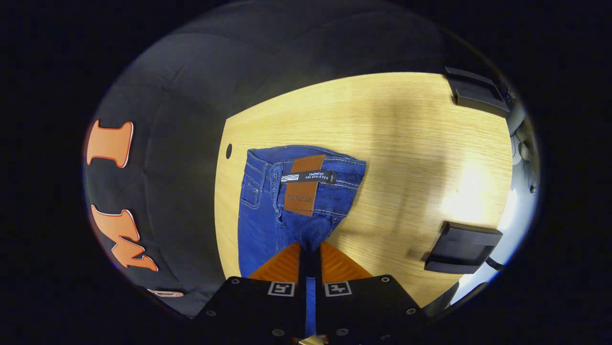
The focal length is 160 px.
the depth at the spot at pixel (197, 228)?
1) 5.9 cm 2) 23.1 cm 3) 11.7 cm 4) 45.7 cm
4
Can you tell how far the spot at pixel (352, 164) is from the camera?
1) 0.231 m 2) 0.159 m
2
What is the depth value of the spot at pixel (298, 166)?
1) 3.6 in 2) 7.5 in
2
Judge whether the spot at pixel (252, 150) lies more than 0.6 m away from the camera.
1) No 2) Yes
1
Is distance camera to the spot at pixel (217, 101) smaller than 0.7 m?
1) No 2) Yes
2
